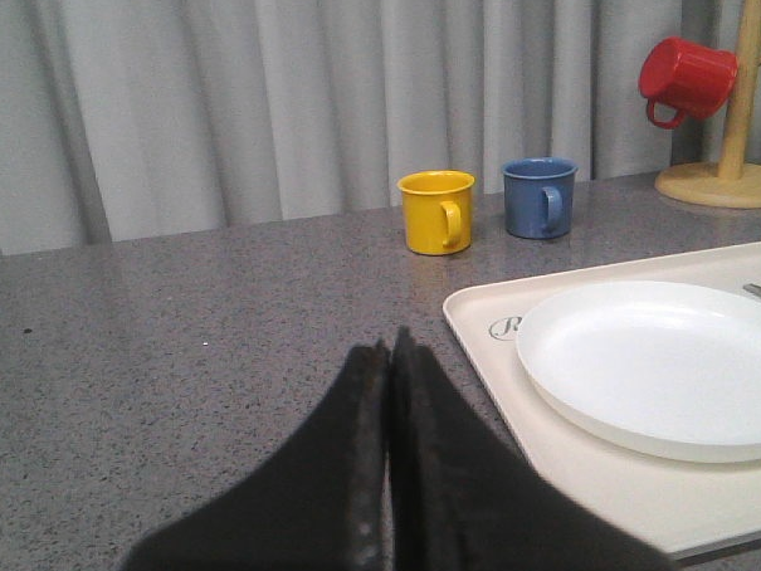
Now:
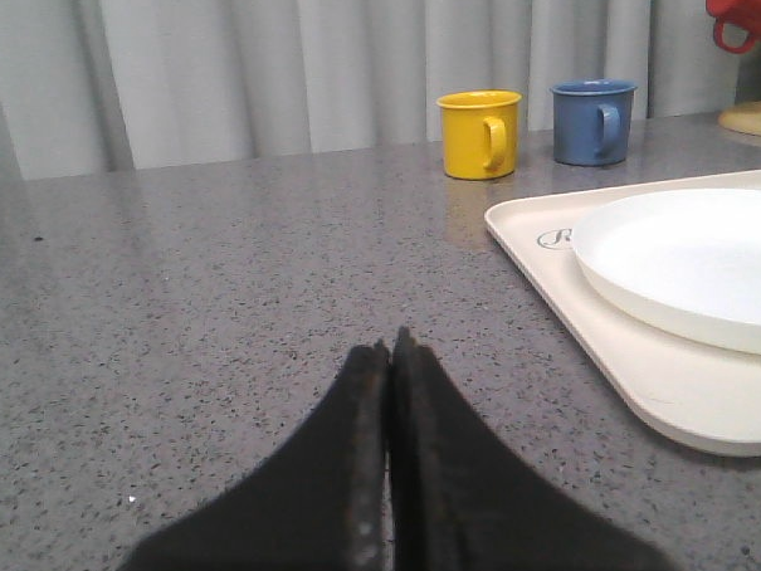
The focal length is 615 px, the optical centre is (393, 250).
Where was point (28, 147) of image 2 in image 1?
[6, 223]
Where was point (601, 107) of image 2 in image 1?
[545, 190]
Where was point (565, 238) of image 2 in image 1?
[513, 327]
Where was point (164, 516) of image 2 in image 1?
out of view
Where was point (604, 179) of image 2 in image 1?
[550, 255]
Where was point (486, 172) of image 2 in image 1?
[444, 249]
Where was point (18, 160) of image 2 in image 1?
out of view
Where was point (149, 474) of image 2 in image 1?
out of view
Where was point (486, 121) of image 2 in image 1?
[442, 205]
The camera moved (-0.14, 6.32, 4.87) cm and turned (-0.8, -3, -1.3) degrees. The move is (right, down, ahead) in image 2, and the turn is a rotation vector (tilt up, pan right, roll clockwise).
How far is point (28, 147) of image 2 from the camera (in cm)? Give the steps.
Same point in image 1: (6, 223)
Lens distortion: small
Corrected for the turn = (6, 223) rotated by (0.8, 3, 1.3) degrees = (50, 207)
Disparity in y = 207 - 147 = 60 px
Pixels from centre = 207 - 250 = -43 px
Depth = (focal length * move down - pixels from centre * move ahead) / disparity = (615 * 6.32 - (-43) * 4.87) / 60 = (3886.8 - (-209.41)) / 60 = 4096.21 / 60 = 68.3 cm
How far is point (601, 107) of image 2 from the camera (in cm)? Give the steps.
Same point in image 1: (545, 190)
Lens distortion: small
Corrected for the turn = (545, 190) rotated by (0.8, 3, 1.3) degrees = (581, 184)
Disparity in y = 184 - 107 = 77 px
Pixels from centre = 184 - 250 = -66 px
Depth = (focal length * move down - pixels from centre * move ahead) / disparity = (615 * 6.32 - (-66) * 4.87) / 77 = (3886.8 - (-321.42)) / 77 = 4208.22 / 77 = 54.7 cm
